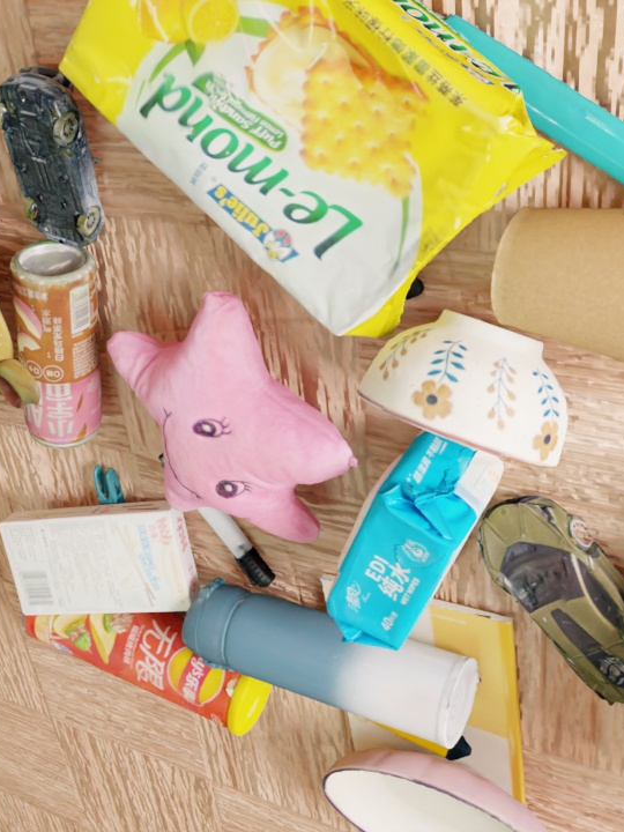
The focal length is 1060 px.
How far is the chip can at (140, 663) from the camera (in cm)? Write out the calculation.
Edge pixels: (26, 616), (253, 724)
Actual span across the view ≈ 21.3 cm
Apparent span = √((253 - 26)² + (724 - 616)²) = 251 px
Depth = focal length · actual span / apparent span = 1060 · 21.3 / 251 = 90.0 cm
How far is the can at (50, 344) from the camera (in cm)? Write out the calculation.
Edge pixels: (54, 241), (59, 448)
Actual span across the view ≈ 14.6 cm
Apparent span = √((59 - 54)² + (448 - 241)²) = 207 px
Depth = focal length · actual span / apparent span = 1060 · 14.6 / 207 = 74.8 cm
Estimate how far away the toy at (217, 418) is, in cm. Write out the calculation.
Edge pixels: (139, 332), (297, 543)
Actual span across the view ≈ 17.1 cm
Apparent span = √((297 - 139)² + (543 - 332)²) = 264 px
Depth = focal length · actual span / apparent span = 1060 · 17.1 / 264 = 68.7 cm
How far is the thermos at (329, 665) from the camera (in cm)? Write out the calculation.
Edge pixels: (188, 608), (472, 708)
Actual span across the view ≈ 22.1 cm
Apparent span = √((472 - 188)² + (708 - 608)²) = 301 px
Depth = focal length · actual span / apparent span = 1060 · 22.1 / 301 = 77.8 cm
